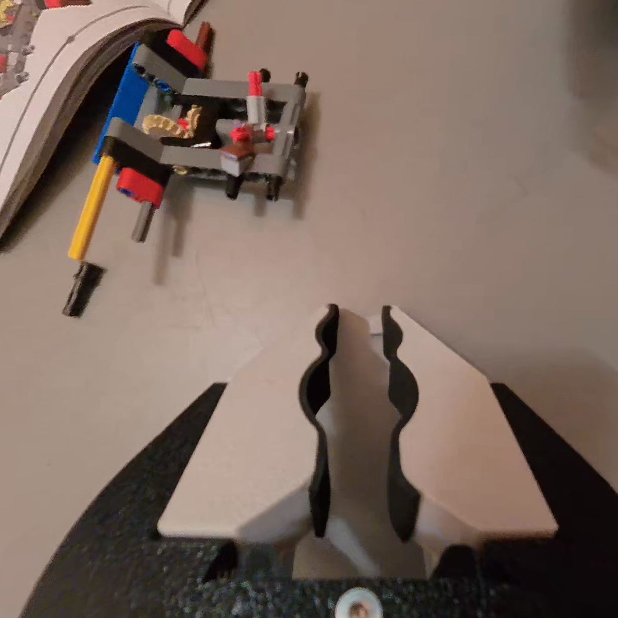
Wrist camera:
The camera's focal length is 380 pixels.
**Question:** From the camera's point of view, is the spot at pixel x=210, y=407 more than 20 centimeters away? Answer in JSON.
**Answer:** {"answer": false}

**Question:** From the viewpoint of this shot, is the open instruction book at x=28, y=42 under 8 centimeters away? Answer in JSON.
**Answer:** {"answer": false}

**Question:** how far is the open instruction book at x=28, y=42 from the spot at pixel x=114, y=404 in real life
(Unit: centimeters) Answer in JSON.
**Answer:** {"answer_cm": 14.4}

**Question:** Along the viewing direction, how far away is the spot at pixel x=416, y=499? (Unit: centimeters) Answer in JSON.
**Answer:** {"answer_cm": 6.4}

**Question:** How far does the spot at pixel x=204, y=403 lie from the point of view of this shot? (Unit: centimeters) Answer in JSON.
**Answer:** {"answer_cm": 9.2}

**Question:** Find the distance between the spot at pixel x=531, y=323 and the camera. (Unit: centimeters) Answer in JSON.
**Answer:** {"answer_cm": 14.2}

